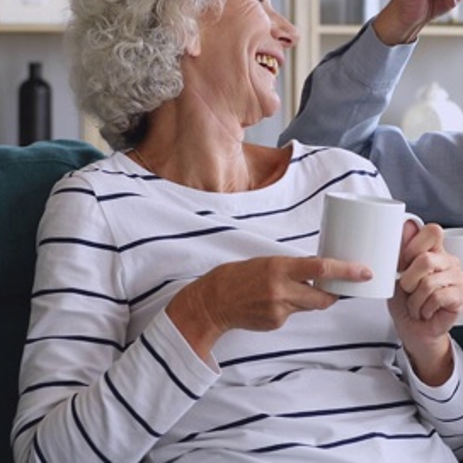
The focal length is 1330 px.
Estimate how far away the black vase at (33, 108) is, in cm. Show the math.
Edges: (35, 61), (34, 142)
Real size ~ 30.1 cm
Size in the image = sqrt((35 - 34)**2 + (142 - 61)**2) = 81 px
Depth = focal length * real size / size in the image = 1330 * 30.1 / 81 = 494.2 cm
